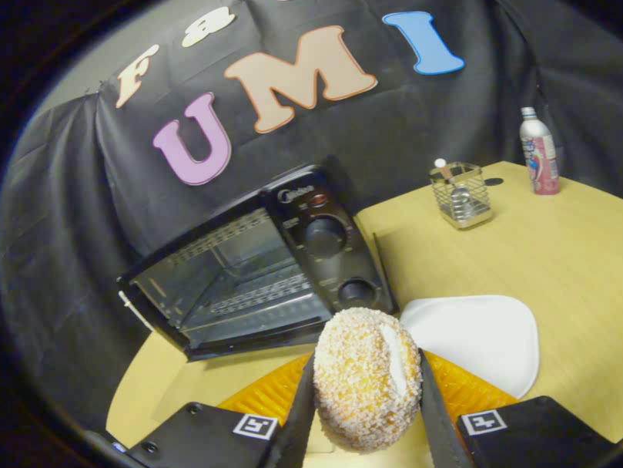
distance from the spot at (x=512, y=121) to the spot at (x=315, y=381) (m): 0.831
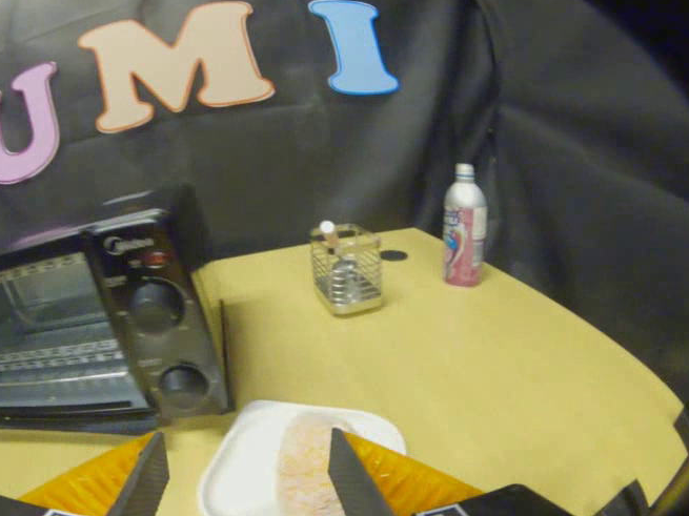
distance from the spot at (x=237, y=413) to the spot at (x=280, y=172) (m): 0.538
